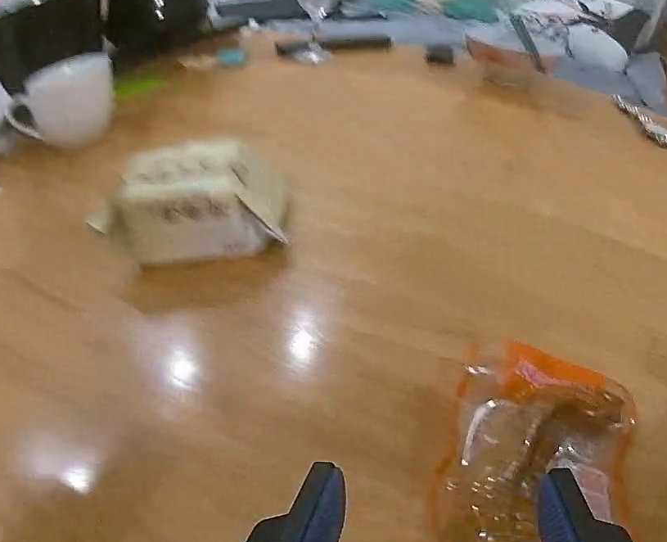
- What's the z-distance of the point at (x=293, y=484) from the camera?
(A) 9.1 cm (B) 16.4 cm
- B
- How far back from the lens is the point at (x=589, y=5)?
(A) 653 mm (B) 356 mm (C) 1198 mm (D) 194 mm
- C
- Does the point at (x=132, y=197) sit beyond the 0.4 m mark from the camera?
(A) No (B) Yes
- A
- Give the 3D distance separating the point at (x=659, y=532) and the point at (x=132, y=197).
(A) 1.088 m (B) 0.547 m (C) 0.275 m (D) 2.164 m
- C
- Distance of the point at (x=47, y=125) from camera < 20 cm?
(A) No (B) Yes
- A
